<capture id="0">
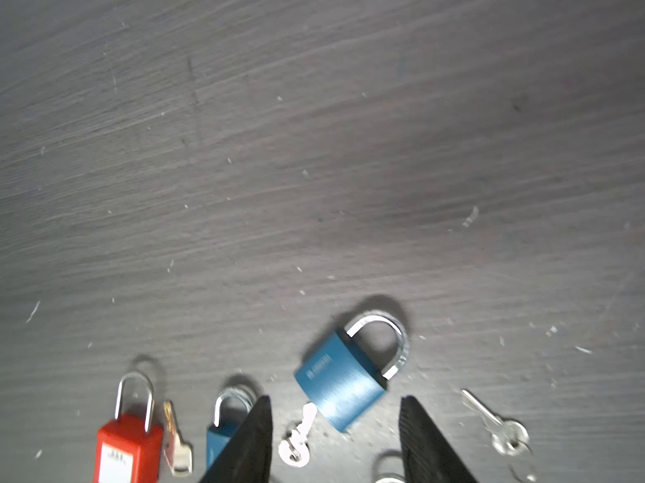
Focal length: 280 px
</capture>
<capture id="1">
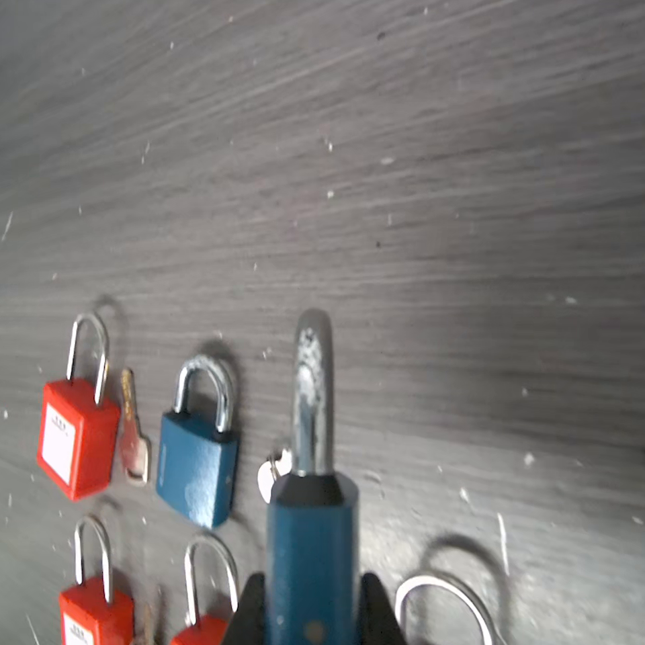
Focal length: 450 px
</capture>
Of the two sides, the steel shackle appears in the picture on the right.
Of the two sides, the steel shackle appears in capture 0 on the left.
